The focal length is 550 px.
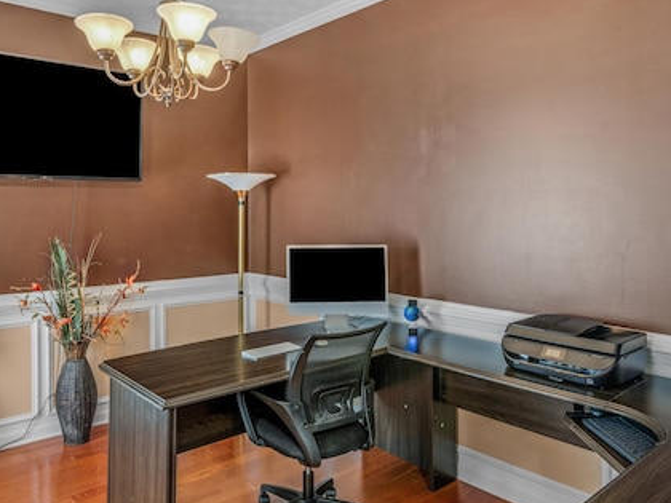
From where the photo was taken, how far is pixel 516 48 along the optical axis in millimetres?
2618

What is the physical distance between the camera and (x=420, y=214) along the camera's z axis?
10.0ft

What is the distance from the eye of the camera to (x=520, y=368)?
2.31 meters

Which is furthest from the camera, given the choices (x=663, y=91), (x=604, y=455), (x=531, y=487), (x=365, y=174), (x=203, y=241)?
(x=203, y=241)

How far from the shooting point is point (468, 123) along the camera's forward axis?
281 centimetres

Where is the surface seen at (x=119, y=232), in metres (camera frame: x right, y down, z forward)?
(-1.44, -0.13, 3.50)

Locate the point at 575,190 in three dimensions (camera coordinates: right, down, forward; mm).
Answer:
(1029, -272, 2484)

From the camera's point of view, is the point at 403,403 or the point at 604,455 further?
the point at 403,403

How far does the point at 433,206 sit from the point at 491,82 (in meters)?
0.69

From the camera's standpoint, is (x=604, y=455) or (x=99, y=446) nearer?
(x=604, y=455)

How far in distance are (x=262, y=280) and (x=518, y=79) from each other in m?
2.24

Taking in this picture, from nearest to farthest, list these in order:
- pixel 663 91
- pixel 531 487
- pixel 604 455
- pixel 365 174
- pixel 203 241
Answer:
pixel 604 455 < pixel 663 91 < pixel 531 487 < pixel 365 174 < pixel 203 241

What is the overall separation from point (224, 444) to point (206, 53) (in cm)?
227

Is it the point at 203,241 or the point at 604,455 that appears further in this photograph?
the point at 203,241

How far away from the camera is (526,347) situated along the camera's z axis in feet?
7.48

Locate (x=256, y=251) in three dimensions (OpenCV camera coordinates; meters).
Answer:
(-0.60, -0.01, 4.10)

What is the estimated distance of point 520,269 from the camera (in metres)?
2.69

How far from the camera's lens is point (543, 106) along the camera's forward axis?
2.56m

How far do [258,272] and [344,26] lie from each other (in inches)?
73.0

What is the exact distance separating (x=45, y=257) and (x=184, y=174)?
1088 millimetres

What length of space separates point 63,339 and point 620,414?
2753 mm

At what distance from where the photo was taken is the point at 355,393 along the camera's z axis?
2.40 m

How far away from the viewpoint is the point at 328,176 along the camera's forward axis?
3.55 metres
